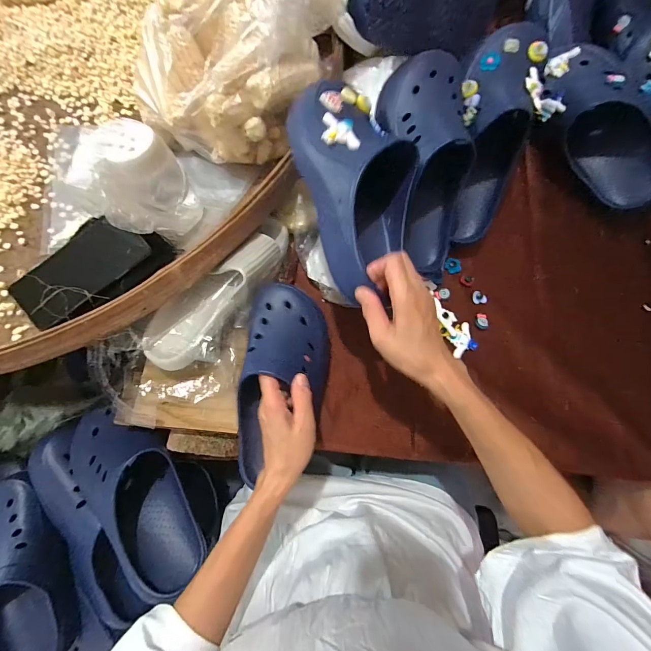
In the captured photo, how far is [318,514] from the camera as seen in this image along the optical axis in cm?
46.9

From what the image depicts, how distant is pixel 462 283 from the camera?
519mm

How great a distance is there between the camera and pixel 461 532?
0.509 meters

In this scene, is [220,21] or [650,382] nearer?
[220,21]

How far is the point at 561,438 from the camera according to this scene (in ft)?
1.527

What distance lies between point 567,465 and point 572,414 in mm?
73

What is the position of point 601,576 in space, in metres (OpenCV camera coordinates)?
(0.219, 0.199, 0.257)

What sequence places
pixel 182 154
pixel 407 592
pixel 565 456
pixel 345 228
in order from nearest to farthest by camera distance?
pixel 345 228 < pixel 407 592 < pixel 565 456 < pixel 182 154

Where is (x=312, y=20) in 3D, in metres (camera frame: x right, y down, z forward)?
(-0.018, -0.415, 0.441)

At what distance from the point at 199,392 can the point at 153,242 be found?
8.17 inches

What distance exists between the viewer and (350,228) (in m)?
0.336

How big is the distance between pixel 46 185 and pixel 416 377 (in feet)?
2.017

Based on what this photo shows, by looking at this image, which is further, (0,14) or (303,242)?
(0,14)

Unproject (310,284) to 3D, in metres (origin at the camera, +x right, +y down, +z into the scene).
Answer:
(-0.024, -0.065, 0.507)

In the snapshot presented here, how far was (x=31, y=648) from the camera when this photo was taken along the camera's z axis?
44.7 cm

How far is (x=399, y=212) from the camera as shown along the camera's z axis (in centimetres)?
39.7

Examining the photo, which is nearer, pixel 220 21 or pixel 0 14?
pixel 220 21

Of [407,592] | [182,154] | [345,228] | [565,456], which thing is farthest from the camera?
[182,154]

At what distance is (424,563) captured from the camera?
43.8 centimetres

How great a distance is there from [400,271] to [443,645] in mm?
320

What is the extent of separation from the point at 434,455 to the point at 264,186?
42.6 cm

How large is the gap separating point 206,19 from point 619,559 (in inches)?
28.26

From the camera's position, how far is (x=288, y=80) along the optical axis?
40.9 cm
